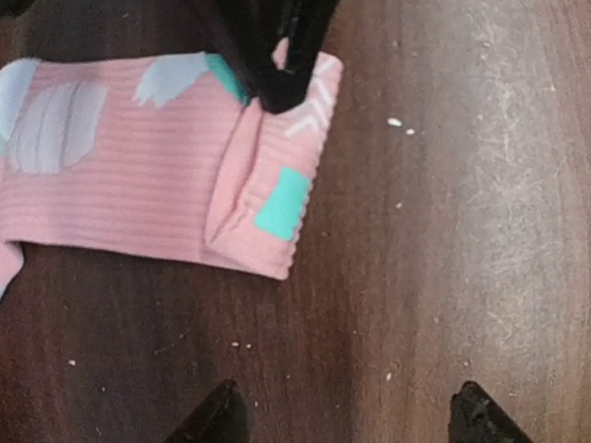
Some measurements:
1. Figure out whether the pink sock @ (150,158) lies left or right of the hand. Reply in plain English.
Left, no doubt.
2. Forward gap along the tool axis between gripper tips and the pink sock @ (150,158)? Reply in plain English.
Close to 80 millimetres.
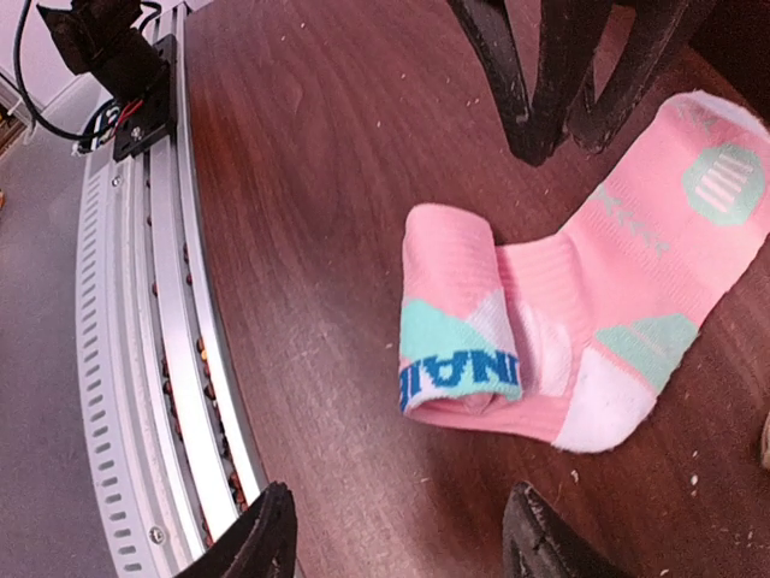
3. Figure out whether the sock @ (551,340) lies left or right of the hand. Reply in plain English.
Right, no doubt.
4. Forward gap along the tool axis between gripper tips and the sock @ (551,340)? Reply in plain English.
Close to 78 millimetres.
